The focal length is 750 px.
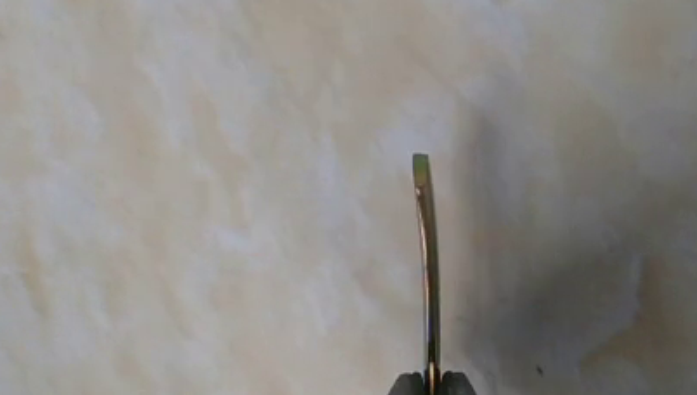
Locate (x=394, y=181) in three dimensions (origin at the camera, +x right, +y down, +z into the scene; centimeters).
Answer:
(1.0, -0.3, 16.3)

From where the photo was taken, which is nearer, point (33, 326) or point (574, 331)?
point (574, 331)

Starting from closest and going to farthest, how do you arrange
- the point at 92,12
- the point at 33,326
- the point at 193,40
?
the point at 193,40
the point at 92,12
the point at 33,326

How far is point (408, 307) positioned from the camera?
17.1 cm

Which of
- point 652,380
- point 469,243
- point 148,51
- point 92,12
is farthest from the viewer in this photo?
point 92,12

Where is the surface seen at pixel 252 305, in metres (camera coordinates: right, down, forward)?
(-0.028, 0.032, 0.225)

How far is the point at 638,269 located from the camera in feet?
0.396

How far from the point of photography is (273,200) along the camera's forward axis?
0.663 feet

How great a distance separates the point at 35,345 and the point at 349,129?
308mm

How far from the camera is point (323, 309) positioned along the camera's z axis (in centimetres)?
19.7

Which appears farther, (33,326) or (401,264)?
(33,326)

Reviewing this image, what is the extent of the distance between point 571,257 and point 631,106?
0.030 meters

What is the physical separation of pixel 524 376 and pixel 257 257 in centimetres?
9.3

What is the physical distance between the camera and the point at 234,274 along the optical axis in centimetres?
22.8

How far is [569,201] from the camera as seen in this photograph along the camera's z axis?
129mm

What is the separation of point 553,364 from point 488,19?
0.215 feet

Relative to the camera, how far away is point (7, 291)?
42.4 cm

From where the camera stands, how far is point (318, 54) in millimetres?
172

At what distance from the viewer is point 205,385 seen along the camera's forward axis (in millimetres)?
266

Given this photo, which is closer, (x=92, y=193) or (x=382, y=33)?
(x=382, y=33)

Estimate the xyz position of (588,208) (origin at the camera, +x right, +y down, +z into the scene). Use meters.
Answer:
(0.042, 0.002, 0.126)

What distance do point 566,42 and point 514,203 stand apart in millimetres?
32

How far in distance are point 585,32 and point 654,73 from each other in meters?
0.014
